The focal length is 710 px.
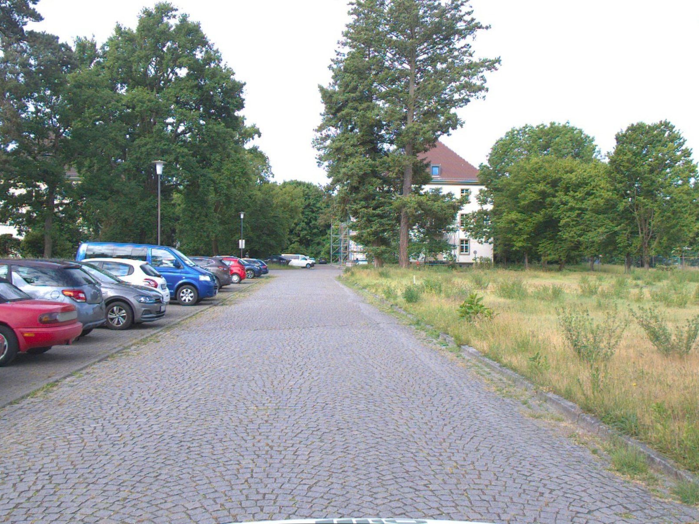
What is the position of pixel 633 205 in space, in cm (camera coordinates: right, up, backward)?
(2175, 411, -5460)

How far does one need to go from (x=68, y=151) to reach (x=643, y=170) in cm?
5013

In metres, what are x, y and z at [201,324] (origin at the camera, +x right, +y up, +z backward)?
(-3.56, -1.43, -16.88)

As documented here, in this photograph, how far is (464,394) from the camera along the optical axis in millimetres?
8315

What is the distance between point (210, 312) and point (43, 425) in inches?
588

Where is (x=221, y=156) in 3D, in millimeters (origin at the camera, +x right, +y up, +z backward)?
(-14242, 11103, -78007)

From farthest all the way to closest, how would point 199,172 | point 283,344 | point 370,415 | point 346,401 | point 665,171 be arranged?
point 199,172
point 665,171
point 283,344
point 346,401
point 370,415

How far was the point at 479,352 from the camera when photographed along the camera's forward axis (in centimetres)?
1190

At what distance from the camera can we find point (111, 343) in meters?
13.3

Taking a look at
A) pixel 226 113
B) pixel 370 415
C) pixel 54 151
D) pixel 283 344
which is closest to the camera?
pixel 370 415

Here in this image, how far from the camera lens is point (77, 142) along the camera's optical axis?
198 feet

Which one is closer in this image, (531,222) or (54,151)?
(54,151)

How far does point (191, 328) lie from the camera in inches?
630

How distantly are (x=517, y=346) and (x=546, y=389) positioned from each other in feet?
9.29

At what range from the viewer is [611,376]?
26.9 ft

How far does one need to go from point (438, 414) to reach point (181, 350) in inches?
235

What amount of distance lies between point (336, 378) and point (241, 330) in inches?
261

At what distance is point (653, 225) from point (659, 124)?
24.2 feet

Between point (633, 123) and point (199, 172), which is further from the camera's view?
point (199, 172)

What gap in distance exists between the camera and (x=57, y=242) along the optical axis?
69.5m

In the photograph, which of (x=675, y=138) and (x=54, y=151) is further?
(x=54, y=151)

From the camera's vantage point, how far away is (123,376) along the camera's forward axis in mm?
9356

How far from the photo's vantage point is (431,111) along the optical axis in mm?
63243
